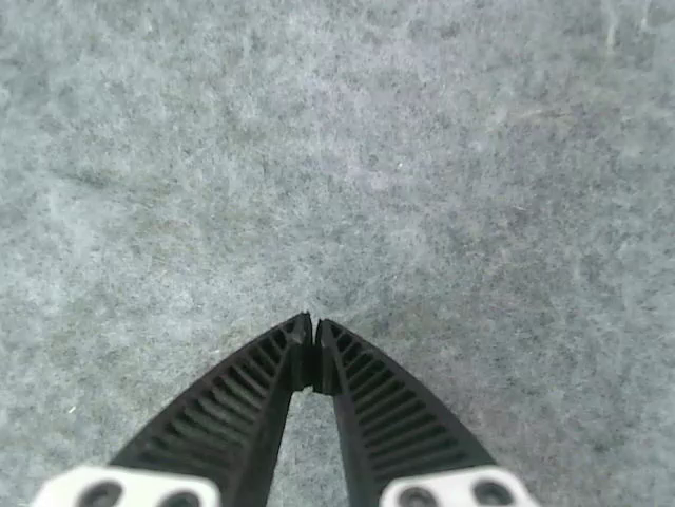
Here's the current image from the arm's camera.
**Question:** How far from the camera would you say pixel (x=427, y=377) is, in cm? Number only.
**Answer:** 13.1

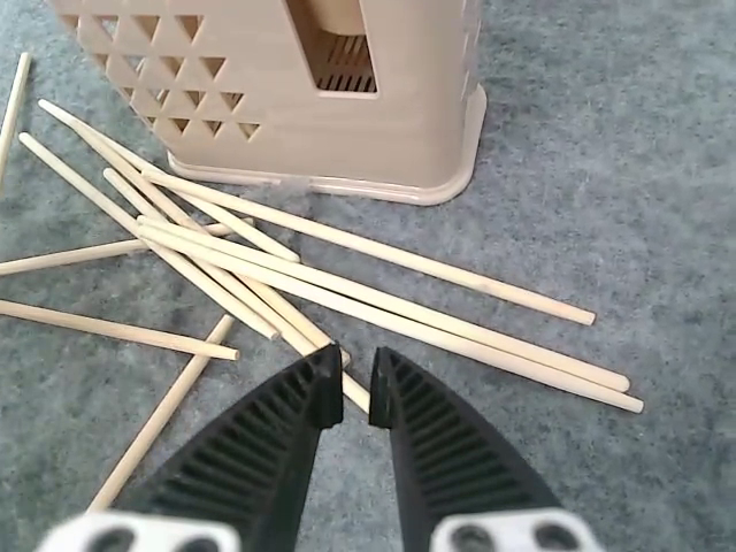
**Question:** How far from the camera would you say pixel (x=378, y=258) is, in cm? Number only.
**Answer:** 19.8

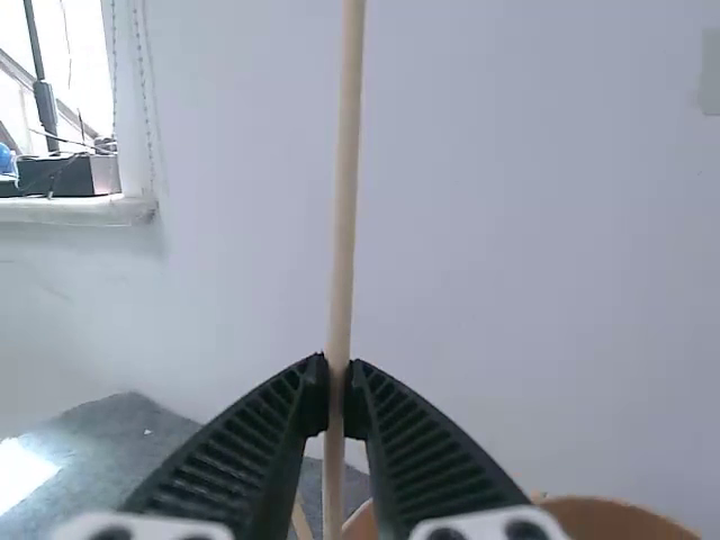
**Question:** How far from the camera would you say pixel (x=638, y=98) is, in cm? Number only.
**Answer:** 34.6

